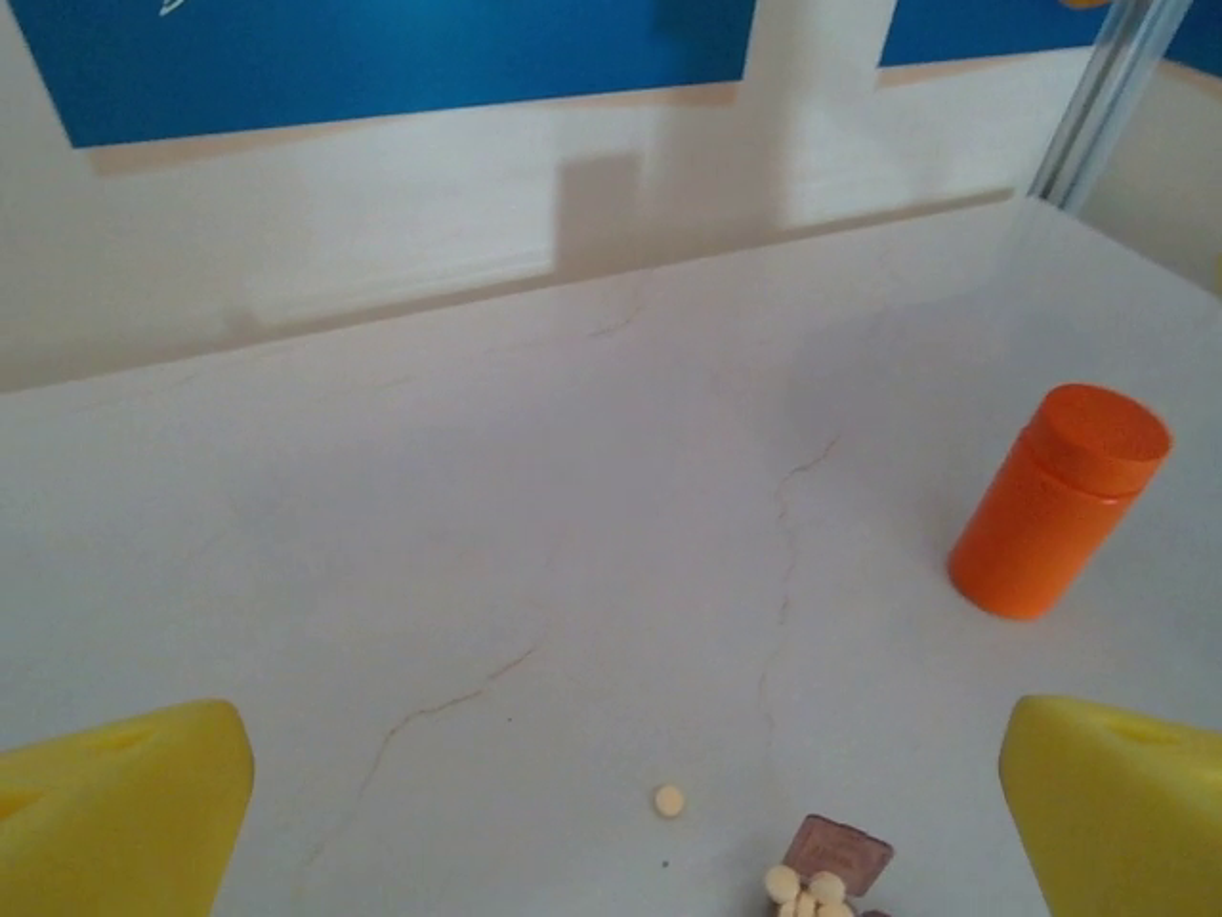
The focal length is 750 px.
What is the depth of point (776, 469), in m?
0.433
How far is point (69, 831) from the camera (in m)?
0.064
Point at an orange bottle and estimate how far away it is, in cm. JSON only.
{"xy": [1093, 447], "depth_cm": 29.7}
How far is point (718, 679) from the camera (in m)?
0.334
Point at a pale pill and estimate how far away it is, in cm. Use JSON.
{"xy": [783, 883], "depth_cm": 24.8}
